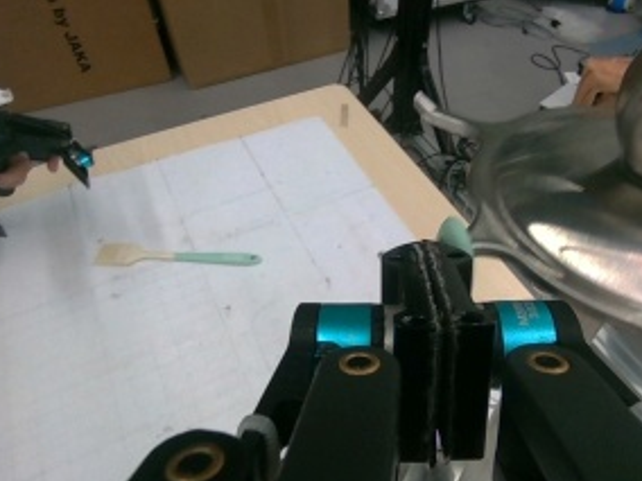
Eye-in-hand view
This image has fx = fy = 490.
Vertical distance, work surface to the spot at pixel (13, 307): 0.0 centimeters
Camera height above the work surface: 47.0 centimeters
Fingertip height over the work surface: 37.9 centimeters
